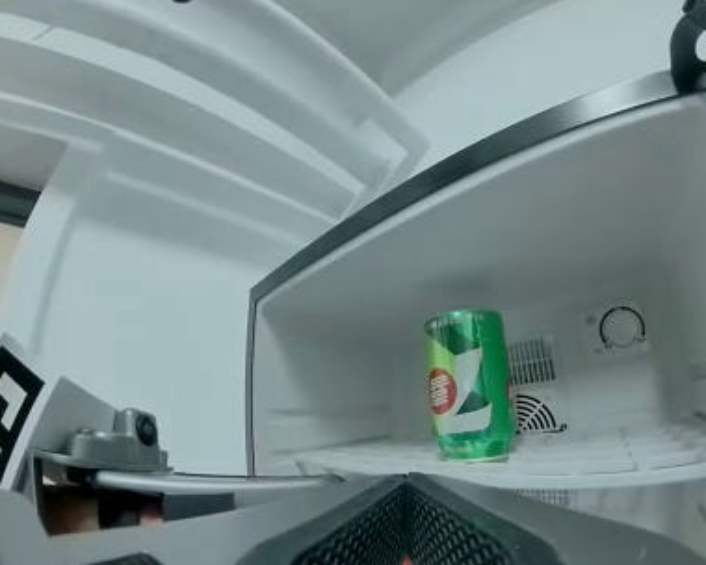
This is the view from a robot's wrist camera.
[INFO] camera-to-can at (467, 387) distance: 17 centimetres
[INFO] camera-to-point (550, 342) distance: 25 centimetres
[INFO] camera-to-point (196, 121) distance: 88 centimetres
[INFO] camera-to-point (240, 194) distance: 104 centimetres
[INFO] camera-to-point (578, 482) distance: 8 centimetres
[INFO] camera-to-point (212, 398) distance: 72 centimetres
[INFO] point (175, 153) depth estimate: 93 centimetres
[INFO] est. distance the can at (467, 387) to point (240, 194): 108 centimetres
